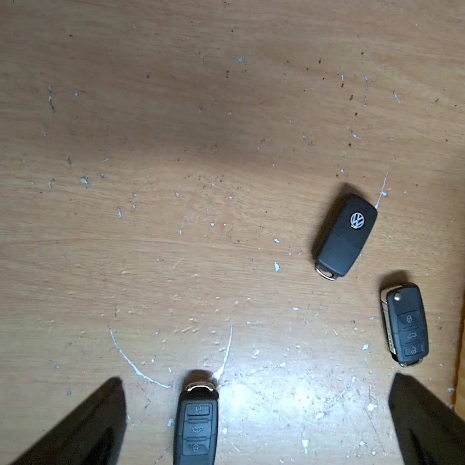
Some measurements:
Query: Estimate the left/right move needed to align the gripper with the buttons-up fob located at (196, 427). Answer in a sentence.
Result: The left-right offset of the buttons-up fob located at (196, 427) with respect to the end effector is 0.045 m to the left.
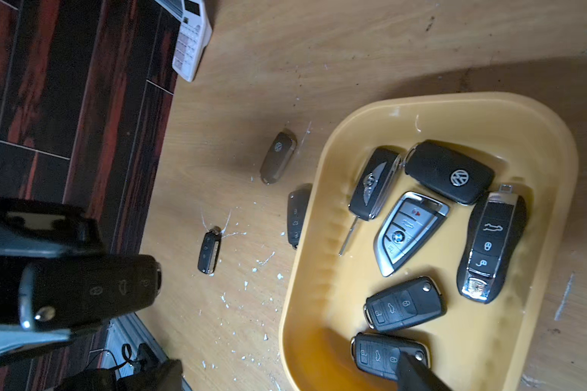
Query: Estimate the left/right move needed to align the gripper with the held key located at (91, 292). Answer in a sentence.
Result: The left-right offset of the held key located at (91, 292) with respect to the end effector is 0.097 m to the left.
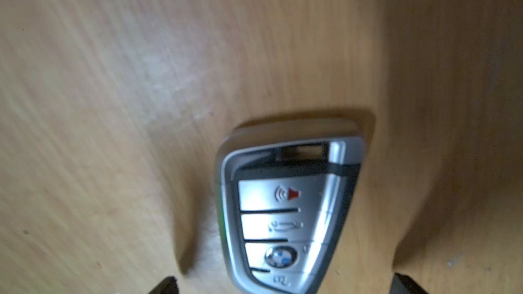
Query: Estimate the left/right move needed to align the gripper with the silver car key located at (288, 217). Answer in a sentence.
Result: The left-right offset of the silver car key located at (288, 217) with respect to the end effector is 0.002 m to the right.
